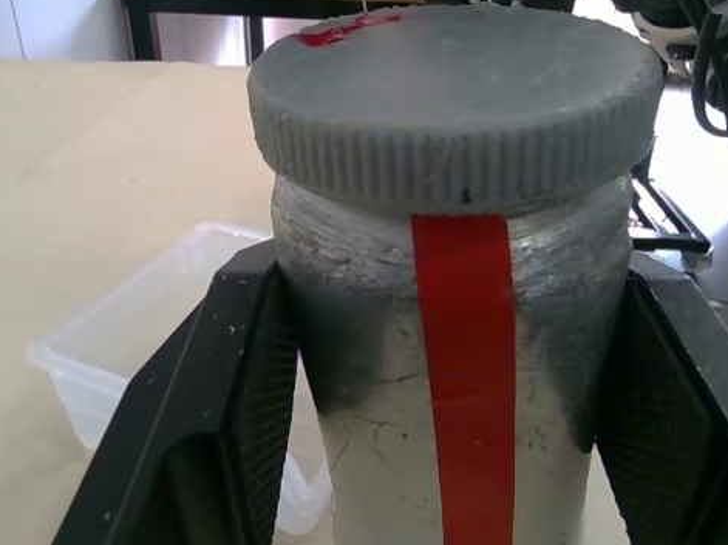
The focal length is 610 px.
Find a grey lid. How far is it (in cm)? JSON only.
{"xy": [398, 142], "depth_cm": 5.8}
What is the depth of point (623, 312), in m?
0.077
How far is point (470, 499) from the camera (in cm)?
7.7
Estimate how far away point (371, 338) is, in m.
0.069
